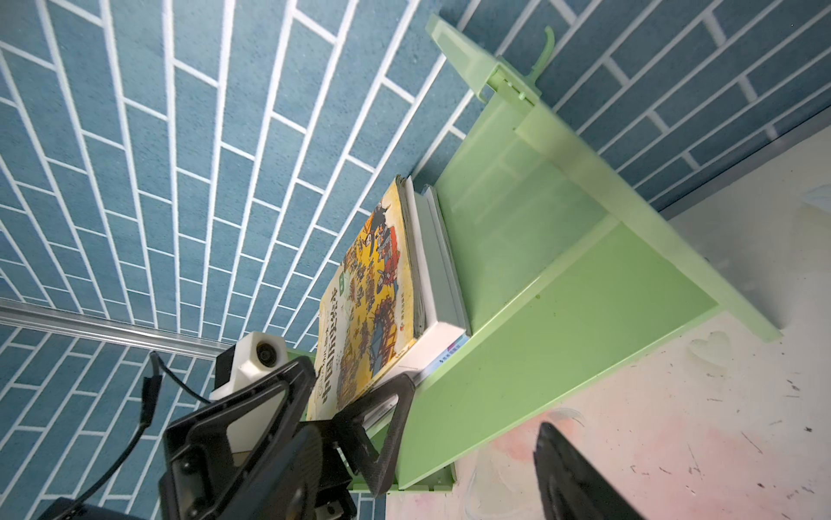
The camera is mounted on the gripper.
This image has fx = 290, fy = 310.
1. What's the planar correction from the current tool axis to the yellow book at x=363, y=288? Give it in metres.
Left 0.059 m, then down 0.063 m
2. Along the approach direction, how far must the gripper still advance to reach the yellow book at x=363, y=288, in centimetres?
19.7 cm
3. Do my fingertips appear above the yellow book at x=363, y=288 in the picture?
No
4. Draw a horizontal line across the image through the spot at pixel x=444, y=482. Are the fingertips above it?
Yes
